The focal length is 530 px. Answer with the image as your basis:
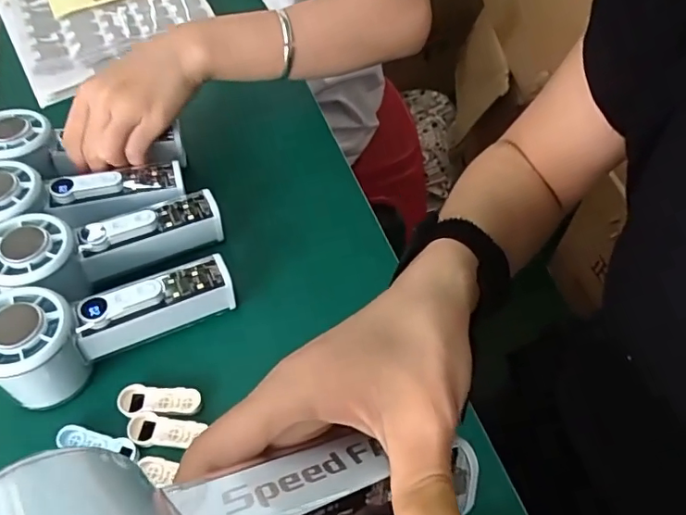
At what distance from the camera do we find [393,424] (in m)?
0.165

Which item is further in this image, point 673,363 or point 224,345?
point 224,345

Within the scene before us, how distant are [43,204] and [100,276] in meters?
0.068

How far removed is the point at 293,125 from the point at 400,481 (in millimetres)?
368

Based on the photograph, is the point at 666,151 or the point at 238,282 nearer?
the point at 666,151

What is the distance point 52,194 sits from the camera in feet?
1.236

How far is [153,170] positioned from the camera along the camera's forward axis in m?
0.404

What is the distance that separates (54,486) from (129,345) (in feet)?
0.735

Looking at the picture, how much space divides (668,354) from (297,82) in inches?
13.71

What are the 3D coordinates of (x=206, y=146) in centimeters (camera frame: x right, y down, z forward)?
(-11.5, -9.3, 44.7)

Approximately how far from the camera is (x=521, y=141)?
32.6 centimetres

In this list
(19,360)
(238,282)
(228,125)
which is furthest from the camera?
(228,125)

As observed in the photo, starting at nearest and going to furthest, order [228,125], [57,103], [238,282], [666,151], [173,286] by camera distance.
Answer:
[666,151] → [173,286] → [238,282] → [228,125] → [57,103]

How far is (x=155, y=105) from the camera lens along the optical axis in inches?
15.32

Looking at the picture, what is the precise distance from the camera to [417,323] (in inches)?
7.33

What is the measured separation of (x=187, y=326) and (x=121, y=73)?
0.623 ft

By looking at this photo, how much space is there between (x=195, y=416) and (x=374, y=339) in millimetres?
189

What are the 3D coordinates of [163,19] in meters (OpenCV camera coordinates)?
(-0.193, -0.255, 0.567)

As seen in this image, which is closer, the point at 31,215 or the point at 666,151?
the point at 666,151

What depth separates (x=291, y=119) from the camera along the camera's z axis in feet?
1.531

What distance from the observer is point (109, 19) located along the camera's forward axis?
557 millimetres

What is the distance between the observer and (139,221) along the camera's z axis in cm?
36.6

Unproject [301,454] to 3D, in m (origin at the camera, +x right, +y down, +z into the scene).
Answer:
(-0.013, 0.063, 0.170)
